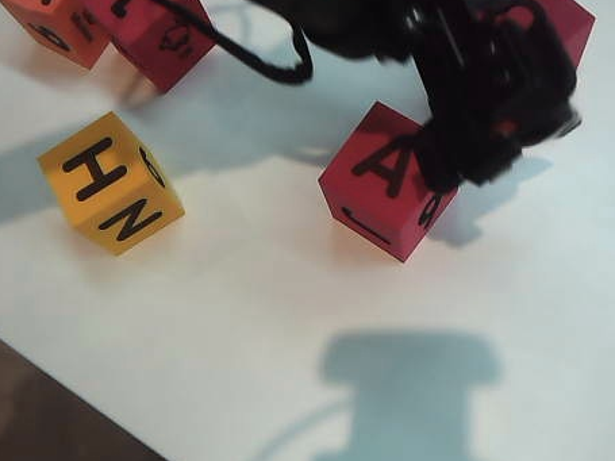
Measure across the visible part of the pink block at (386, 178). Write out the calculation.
Physical size ≈ 6.4 cm
Edges: (343, 146), (438, 217)
Apparent size = sqrt((438 - 343)^2 + (217 - 146)^2) = 119 px
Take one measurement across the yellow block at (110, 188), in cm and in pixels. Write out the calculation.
Physical size ≈ 6.7 cm
Edges: (76, 134), (142, 238)
Apparent size = sqrt((142 - 76)^2 + (238 - 134)^2) = 123 px
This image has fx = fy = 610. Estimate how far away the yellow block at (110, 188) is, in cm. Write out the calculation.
Distance = focal length * physical size / apparent size = 610 * 6.7 / 123 = 33.2 cm
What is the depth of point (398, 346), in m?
0.33
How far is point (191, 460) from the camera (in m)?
0.34
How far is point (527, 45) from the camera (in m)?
0.20
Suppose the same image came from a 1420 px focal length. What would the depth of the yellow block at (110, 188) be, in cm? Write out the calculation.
Distance = focal length * physical size / apparent size = 1420 * 6.7 / 123 = 77.3 cm
